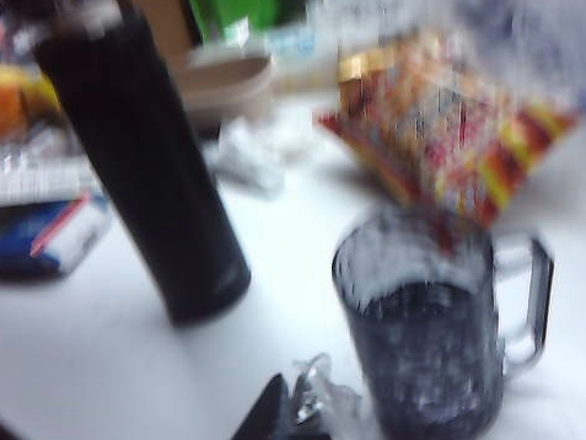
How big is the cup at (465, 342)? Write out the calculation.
Real size ≈ 11.2 cm
Edges: (423, 209), (491, 422)
Size in pixels = √((491 - 423)² + (422 - 209)²) = 224 px
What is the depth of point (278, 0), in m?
0.837
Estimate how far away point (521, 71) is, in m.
0.420
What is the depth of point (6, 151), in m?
0.620
